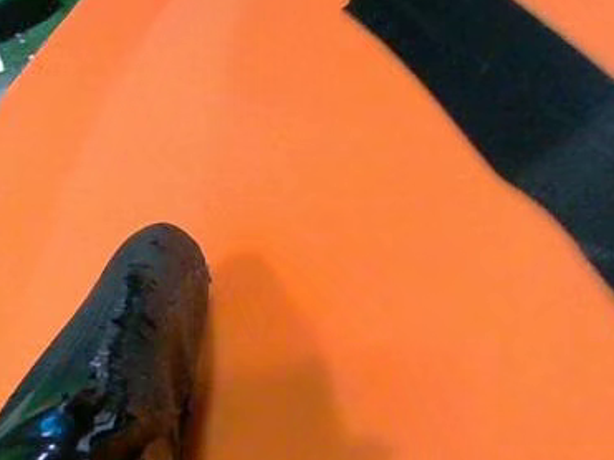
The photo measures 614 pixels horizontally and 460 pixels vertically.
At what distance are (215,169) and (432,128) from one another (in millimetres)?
46

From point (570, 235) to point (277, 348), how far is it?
0.04 metres

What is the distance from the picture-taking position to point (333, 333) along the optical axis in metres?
0.09

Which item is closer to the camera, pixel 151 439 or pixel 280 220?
pixel 151 439

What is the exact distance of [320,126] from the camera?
0.388 ft

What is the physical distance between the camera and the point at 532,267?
0.08 meters

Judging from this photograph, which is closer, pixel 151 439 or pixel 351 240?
pixel 151 439

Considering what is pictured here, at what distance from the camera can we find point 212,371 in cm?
9.5

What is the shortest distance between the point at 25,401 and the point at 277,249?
52 millimetres

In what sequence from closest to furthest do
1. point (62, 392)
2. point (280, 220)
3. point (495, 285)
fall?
point (62, 392) → point (495, 285) → point (280, 220)

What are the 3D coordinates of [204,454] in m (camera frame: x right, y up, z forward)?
(-0.013, -0.028, 0.084)

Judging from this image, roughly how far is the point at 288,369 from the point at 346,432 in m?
0.01

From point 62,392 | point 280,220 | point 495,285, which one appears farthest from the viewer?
point 280,220

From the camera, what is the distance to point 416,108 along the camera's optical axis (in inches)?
4.16

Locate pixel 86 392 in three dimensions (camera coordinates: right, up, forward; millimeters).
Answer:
(-21, -15, 63)

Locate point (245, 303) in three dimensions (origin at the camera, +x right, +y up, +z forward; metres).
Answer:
(-0.010, -0.011, 0.104)

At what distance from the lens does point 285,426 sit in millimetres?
87

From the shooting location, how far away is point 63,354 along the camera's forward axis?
0.223 feet

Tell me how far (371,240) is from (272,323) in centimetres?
1.9

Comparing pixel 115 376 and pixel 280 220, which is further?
pixel 280 220

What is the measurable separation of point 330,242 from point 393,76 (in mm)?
31

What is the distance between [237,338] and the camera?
0.10 meters

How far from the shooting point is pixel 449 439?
0.08 metres
